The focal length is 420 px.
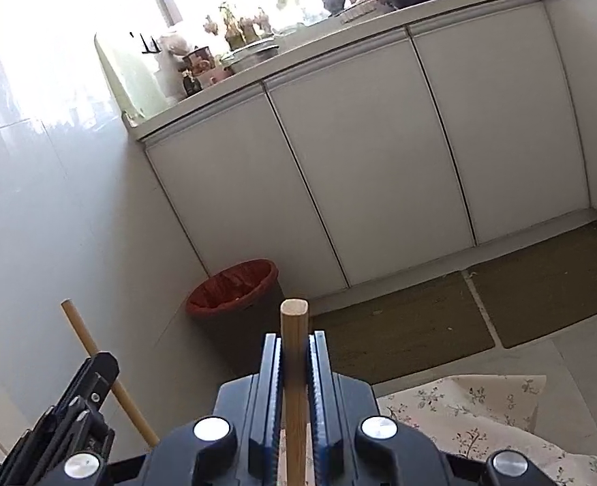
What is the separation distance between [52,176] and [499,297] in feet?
3.750

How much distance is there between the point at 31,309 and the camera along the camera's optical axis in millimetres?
634

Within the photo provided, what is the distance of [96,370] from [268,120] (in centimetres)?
95.3

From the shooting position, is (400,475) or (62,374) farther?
(62,374)

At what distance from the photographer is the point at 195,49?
154.3 cm

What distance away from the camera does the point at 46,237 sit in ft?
2.358

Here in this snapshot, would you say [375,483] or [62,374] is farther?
[62,374]

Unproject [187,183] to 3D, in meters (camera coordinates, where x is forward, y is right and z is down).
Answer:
(1.186, -0.322, -0.174)

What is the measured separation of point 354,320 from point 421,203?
404mm

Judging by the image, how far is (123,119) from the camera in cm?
109.3

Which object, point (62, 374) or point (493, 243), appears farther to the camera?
point (493, 243)

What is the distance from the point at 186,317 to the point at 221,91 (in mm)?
615

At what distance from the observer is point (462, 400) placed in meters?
0.501

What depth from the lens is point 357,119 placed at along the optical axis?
105.9cm

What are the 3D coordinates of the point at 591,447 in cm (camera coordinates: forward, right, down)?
(55.1, 52.8, 36.5)

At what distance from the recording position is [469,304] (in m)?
1.088

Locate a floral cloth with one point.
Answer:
[501, 442]

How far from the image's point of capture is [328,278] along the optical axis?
127.4 cm
